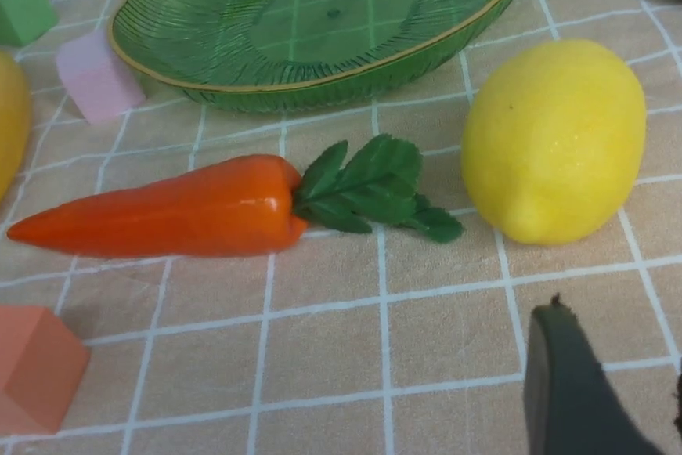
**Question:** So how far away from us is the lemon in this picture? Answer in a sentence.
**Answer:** The camera is 23.6 cm from the lemon.

